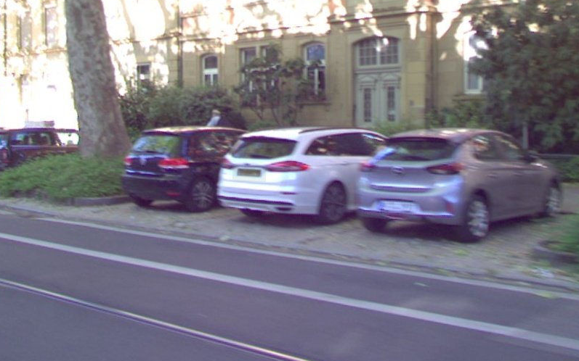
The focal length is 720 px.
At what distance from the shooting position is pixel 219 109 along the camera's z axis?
23.2 meters

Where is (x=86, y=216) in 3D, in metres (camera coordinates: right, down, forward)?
(-3.58, 0.61, 12.68)

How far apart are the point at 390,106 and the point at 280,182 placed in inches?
510

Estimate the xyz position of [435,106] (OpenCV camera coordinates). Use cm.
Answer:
(447, -222, 2238)

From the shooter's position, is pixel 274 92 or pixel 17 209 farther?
pixel 274 92

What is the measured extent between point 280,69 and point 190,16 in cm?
674

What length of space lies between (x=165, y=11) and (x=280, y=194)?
21.4 metres

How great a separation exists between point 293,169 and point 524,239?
10.8 ft

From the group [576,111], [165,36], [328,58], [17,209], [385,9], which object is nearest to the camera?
[17,209]

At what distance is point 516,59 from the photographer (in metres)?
17.2

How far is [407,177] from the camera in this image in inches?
377

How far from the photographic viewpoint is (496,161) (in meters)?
10.1

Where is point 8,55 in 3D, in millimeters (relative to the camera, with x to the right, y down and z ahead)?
(-15055, -6483, 37656)

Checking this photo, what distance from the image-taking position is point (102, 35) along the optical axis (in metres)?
15.1

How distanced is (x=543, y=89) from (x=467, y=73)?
3.50 meters

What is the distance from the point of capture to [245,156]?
11.0 metres

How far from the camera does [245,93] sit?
26.9 m

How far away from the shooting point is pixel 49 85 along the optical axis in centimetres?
3572

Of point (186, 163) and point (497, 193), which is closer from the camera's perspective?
point (497, 193)

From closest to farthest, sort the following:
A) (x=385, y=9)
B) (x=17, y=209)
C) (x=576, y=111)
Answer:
(x=17, y=209), (x=576, y=111), (x=385, y=9)

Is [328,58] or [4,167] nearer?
[4,167]

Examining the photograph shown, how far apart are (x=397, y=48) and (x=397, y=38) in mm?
308

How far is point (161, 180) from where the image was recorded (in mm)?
12527
